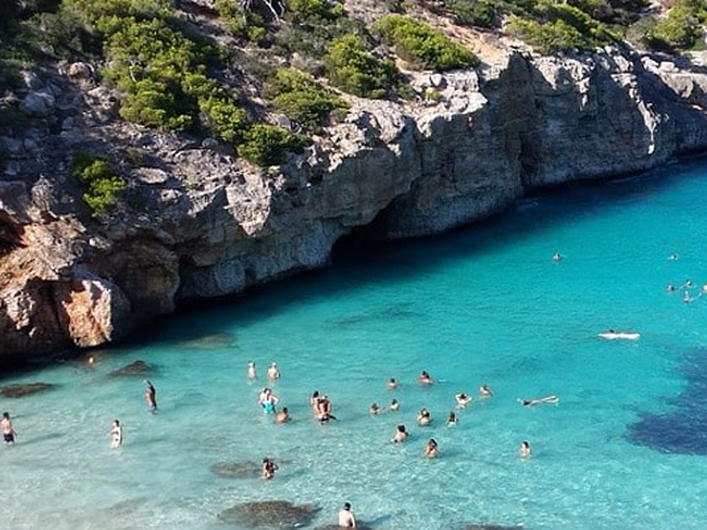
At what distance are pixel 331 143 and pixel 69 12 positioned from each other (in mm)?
14219

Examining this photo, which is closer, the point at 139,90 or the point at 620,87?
the point at 139,90

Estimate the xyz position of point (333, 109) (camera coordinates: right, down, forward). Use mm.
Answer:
(-1003, -7866, 42220)

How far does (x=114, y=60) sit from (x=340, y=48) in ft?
41.6

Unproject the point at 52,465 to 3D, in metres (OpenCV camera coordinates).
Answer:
(-8.85, 5.90, 24.25)

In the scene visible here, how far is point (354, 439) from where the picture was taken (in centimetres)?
2594

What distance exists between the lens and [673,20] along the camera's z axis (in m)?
74.7

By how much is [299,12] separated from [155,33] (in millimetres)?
11190

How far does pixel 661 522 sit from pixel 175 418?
15163 mm

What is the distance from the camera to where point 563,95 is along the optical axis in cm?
5450

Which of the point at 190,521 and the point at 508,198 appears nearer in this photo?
the point at 190,521

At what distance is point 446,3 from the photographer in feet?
190

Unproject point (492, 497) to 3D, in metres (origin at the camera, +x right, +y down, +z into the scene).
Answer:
(3.77, 6.31, 22.43)

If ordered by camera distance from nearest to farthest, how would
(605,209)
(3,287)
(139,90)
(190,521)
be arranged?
(190,521) → (3,287) → (139,90) → (605,209)

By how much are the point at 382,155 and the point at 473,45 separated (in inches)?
616

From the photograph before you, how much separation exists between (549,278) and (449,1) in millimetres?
25618

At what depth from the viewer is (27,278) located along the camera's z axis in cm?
3142

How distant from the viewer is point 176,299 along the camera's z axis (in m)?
37.5

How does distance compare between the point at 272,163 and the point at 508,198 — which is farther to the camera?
the point at 508,198

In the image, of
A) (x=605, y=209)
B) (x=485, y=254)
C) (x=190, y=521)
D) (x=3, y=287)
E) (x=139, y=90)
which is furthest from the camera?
(x=605, y=209)

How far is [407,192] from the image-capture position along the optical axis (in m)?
45.3

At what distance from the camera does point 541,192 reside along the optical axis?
2262 inches

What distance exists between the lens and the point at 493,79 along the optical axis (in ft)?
162
